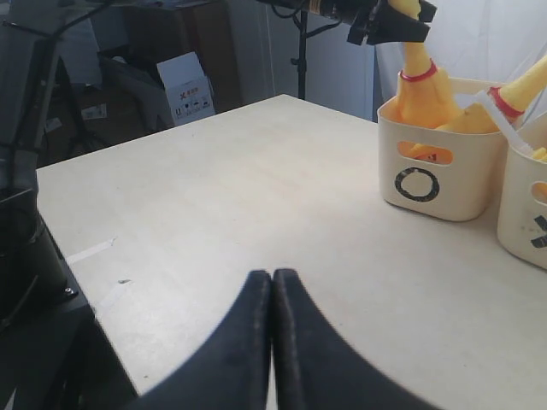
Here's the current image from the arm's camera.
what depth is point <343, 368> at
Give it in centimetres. 7.0 centimetres
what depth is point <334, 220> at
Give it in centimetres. 64.2 centimetres
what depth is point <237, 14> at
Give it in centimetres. 203.1 centimetres
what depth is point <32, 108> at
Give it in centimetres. 43.7 centimetres
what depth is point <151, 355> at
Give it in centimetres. 45.2 centimetres
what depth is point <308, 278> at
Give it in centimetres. 53.5 centimetres
